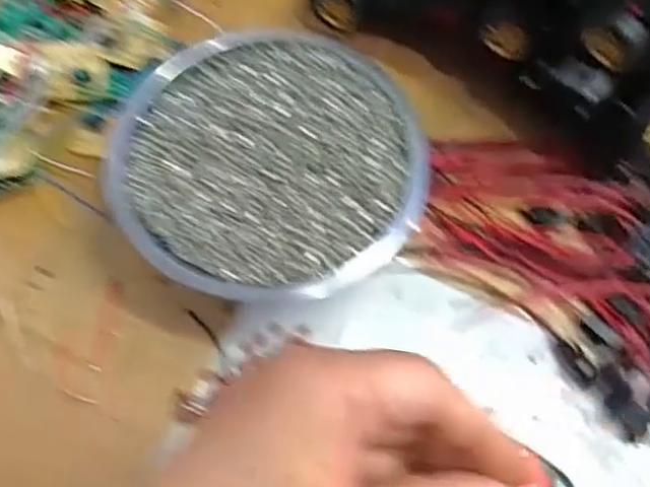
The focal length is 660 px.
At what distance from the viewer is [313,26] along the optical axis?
395 mm

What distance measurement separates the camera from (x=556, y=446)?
303 mm

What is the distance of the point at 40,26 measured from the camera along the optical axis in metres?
0.364

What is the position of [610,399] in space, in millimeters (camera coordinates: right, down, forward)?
(133, 72, 309)

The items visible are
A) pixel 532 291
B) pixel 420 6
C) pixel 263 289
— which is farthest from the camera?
pixel 420 6

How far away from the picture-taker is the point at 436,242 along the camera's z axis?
336mm

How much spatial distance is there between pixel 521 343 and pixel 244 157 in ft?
0.527

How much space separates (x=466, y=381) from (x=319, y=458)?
172mm

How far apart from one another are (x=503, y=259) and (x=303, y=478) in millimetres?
204

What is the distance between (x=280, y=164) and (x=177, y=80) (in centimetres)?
7.2

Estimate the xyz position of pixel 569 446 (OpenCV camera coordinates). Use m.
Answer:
(0.112, 0.093, 0.305)

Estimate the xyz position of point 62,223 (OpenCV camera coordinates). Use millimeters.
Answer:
(-135, -10, 334)

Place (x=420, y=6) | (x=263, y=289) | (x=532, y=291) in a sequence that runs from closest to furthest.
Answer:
(x=263, y=289) → (x=532, y=291) → (x=420, y=6)

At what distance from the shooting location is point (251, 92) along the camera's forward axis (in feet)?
1.056

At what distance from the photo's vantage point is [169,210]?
0.987 feet

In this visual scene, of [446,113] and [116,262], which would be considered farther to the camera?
[446,113]

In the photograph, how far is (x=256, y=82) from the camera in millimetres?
325

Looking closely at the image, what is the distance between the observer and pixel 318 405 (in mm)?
165

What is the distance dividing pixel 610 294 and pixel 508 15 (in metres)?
0.151

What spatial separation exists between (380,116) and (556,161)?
10.5 centimetres

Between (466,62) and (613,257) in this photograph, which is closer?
(613,257)

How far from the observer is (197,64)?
33.2cm
